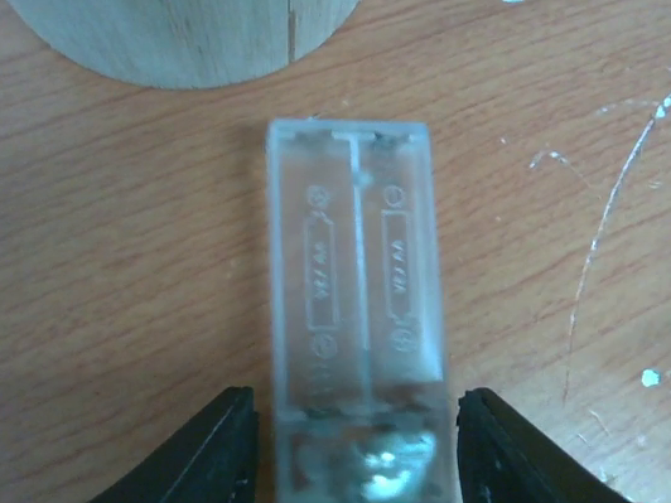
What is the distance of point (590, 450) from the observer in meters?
0.106

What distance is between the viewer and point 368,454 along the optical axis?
0.305ft

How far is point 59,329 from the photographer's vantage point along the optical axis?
0.100 m

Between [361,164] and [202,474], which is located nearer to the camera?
[202,474]

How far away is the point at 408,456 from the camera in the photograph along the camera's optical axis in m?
0.094

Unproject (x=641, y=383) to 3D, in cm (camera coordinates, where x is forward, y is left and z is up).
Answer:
(11.0, -7.0, -3.0)

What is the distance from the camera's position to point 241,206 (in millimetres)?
109

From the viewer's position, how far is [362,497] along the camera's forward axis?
92 millimetres

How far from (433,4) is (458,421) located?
103mm

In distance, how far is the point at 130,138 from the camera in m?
0.110

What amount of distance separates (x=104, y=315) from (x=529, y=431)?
0.082 meters

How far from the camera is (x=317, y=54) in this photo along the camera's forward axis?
0.119 meters

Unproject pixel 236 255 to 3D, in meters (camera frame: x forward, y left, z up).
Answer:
(0.107, 0.021, -0.001)

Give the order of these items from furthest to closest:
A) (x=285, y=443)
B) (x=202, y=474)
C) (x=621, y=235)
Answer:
(x=621, y=235), (x=285, y=443), (x=202, y=474)

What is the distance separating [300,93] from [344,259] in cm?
4.3

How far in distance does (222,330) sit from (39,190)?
0.049m

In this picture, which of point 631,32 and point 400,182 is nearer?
point 400,182

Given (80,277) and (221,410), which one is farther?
(80,277)

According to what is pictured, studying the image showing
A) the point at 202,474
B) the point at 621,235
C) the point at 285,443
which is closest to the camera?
the point at 202,474

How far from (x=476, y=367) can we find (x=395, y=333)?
0.071 feet

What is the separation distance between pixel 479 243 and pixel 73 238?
8.8 cm

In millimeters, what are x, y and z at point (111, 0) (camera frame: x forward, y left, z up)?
(84, 38, 43)

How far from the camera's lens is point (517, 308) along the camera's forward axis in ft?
0.363
